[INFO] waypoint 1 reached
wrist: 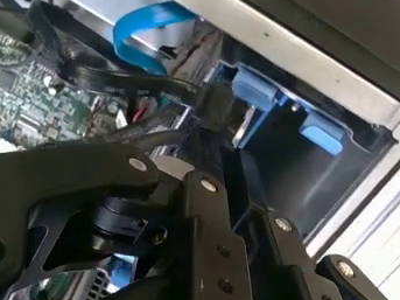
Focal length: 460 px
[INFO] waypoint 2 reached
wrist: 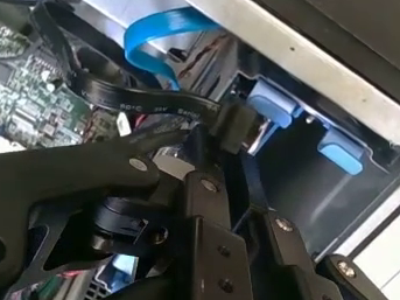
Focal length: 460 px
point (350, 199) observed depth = 18.2 cm
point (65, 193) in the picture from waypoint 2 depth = 9.1 cm
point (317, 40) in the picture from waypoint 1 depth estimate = 14.8 cm
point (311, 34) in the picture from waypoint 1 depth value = 14.7 cm
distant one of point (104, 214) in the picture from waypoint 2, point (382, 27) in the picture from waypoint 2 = Point (382, 27) in the picture from waypoint 2
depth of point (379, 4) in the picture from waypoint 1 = 14.2 cm
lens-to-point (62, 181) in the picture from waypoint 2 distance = 9.3 cm
